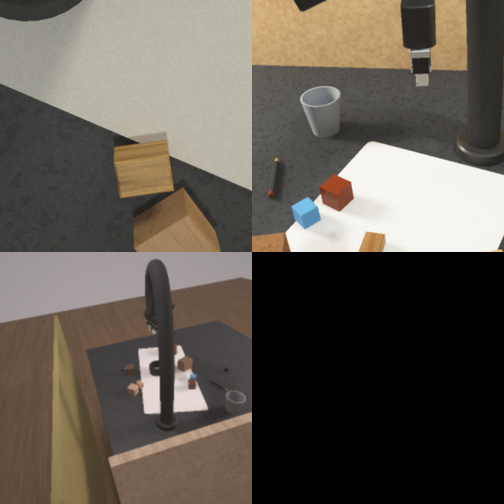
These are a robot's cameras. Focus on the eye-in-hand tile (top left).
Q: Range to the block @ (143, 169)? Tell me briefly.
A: The block @ (143, 169) appears at a camera distance of 379 millimetres.
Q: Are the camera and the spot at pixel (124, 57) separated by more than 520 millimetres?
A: no
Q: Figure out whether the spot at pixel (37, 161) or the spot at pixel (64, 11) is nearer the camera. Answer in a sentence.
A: Measured from the camera, the closer of the spot at pixel (64, 11) and the spot at pixel (37, 161) is the spot at pixel (64, 11).
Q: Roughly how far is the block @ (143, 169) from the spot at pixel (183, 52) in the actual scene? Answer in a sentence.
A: The estimated distance from the spot at pixel (183, 52) to the block @ (143, 169) is 77 millimetres.
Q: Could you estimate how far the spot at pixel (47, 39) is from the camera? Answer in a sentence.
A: The estimated depth of the spot at pixel (47, 39) from the camera is 381 millimetres.
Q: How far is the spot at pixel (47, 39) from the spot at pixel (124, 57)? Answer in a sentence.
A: The real-world distance between the spot at pixel (47, 39) and the spot at pixel (124, 57) is approximately 49 millimetres.
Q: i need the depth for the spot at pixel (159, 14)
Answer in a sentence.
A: In camera coordinates, the spot at pixel (159, 14) has a depth of 375 millimetres.
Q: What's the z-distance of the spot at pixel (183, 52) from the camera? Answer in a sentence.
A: In camera coordinates, the spot at pixel (183, 52) has a depth of 383 millimetres.
